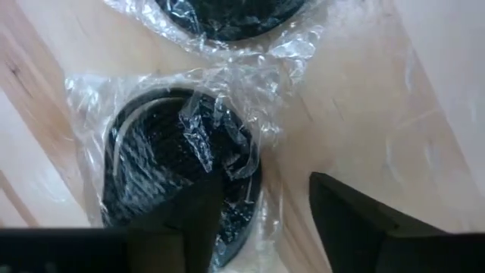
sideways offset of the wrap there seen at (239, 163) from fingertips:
Left: 0.5 inches.
